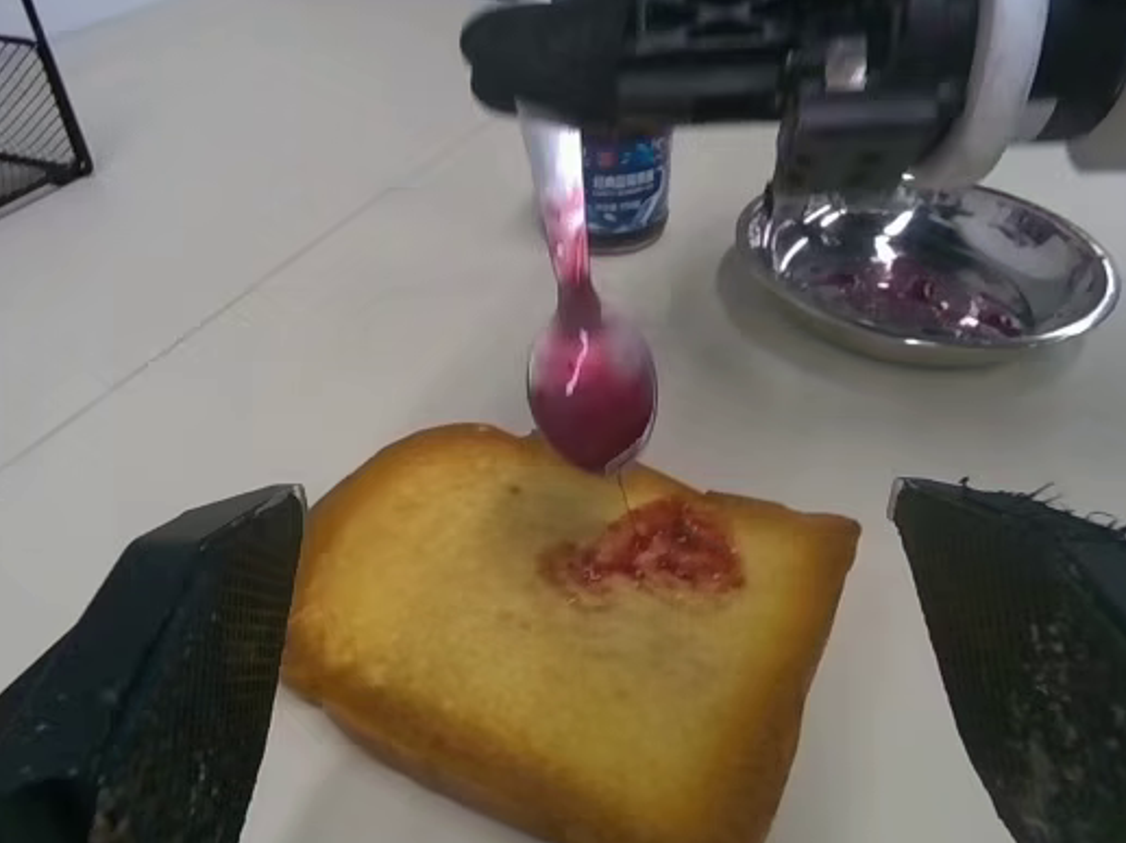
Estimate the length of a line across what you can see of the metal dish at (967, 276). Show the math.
Actual span ≈ 12.6 cm
Opposite edges: (756, 276), (1118, 276)
Span in pixels = 1118 − 756 = 362 px
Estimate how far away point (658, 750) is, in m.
0.179
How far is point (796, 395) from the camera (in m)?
0.302
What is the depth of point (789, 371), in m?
0.313
